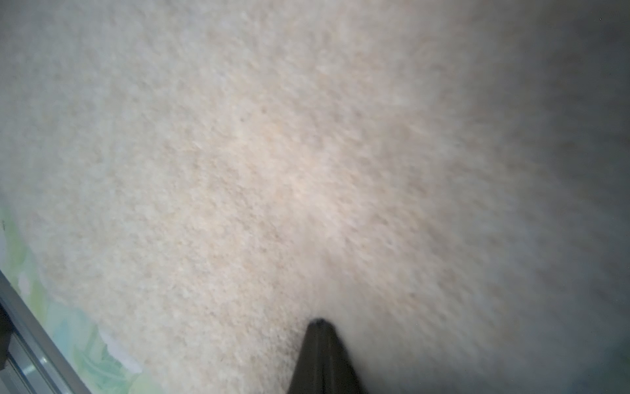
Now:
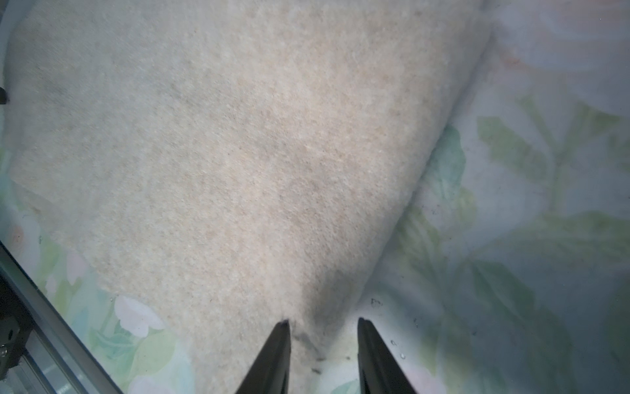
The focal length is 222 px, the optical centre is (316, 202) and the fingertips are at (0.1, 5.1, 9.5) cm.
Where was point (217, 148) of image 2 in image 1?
[220, 104]
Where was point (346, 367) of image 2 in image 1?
out of view
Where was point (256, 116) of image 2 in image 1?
[300, 43]
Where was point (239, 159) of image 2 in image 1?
[262, 134]
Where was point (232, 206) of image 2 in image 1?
[254, 220]
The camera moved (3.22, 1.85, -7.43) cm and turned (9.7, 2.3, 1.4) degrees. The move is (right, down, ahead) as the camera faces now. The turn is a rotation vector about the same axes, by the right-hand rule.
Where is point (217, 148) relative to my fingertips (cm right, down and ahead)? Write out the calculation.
In image 1: (220, 104)
Lens distortion: small
With the camera's turn undone = (220, 104) rotated by (-9.7, -2.3, -1.4) degrees = (213, 147)
Shift in x = 213 - 217 = -4 px, too small to triangulate
Depth ≈ 14.6 cm
Right of the camera ≈ -6.6 cm
Down from the camera ≈ -3.3 cm
Offset = (right, down, depth) - fingertips = (-6.6, -3.3, 14.6) - (0.1, 5.1, 9.5) = (-6.7, -8.4, 5.1) cm
If I closed now, would that point be between the fingertips? no
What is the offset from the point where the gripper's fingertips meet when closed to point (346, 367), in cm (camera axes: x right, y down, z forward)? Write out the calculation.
In image 1: out of view, so can't triangulate
Depth ≈ 14.1 cm
Right of the camera ≈ 1.9 cm
Down from the camera ≈ 9.8 cm
Offset = (right, down, depth) - fingertips = (1.9, 9.8, 14.1) - (0.1, 5.1, 9.5) = (1.8, 4.7, 4.6) cm
If I closed now, would that point be between the fingertips? no
